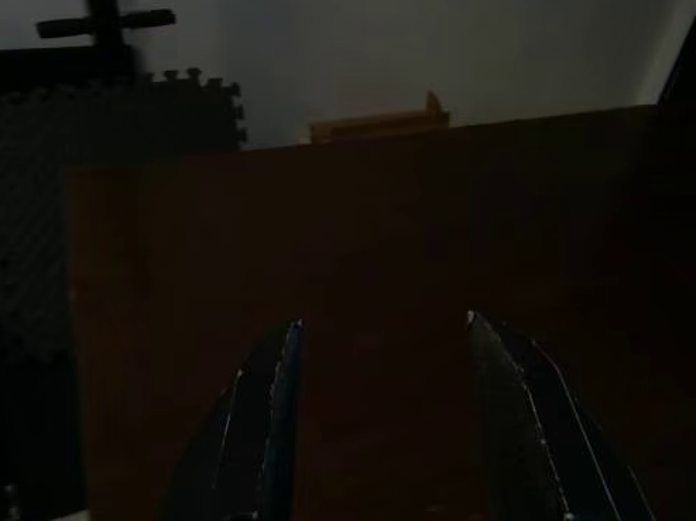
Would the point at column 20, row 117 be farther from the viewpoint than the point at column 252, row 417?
yes
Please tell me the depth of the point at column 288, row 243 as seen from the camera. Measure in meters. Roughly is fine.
0.41
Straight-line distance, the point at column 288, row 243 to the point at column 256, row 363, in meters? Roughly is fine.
0.32
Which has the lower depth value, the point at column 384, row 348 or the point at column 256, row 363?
point at column 256, row 363
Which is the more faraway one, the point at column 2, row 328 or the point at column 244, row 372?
point at column 2, row 328
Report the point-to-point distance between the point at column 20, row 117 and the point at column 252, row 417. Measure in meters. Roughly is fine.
1.10
